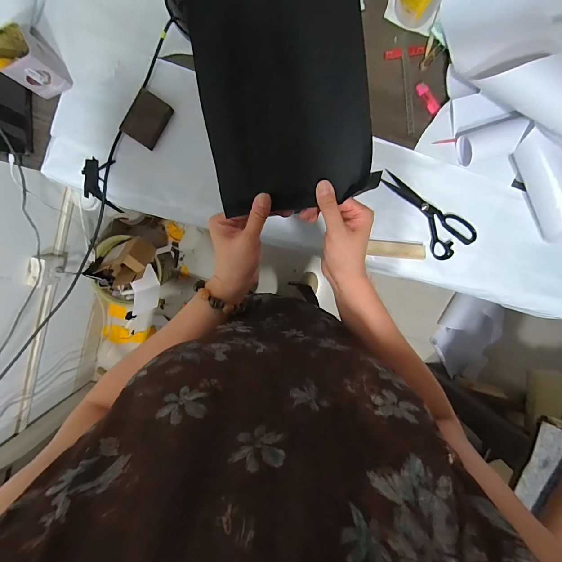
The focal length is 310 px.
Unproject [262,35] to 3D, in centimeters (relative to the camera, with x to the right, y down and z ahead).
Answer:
(-2.0, -26.5, 33.8)

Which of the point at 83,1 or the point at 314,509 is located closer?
the point at 314,509

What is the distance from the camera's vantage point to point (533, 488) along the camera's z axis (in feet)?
2.460

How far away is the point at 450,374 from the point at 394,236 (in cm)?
112.1

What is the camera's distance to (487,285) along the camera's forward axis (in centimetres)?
72.7

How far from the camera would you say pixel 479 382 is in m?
1.499

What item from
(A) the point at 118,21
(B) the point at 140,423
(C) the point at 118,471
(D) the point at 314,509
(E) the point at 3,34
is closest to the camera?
(D) the point at 314,509

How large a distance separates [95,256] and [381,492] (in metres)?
1.220

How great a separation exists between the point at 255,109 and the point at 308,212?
13.0cm

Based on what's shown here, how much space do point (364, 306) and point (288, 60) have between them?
0.972ft

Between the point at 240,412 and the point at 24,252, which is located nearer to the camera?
the point at 240,412

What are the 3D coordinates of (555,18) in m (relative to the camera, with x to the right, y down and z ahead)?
(0.528, -0.505, 0.604)

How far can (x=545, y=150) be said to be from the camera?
633 mm

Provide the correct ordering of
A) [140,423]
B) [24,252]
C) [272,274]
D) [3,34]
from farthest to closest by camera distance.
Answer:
[272,274]
[24,252]
[3,34]
[140,423]

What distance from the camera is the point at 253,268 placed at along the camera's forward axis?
14.89 inches

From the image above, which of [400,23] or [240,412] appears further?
[400,23]

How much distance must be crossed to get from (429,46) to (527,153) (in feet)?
0.985

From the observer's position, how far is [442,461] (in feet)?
0.678

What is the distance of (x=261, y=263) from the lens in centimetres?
136.4

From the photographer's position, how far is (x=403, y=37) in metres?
0.652

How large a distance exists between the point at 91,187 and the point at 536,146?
937mm

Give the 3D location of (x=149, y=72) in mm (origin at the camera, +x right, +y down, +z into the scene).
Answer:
(-271, -428, 644)

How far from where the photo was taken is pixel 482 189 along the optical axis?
0.678 metres
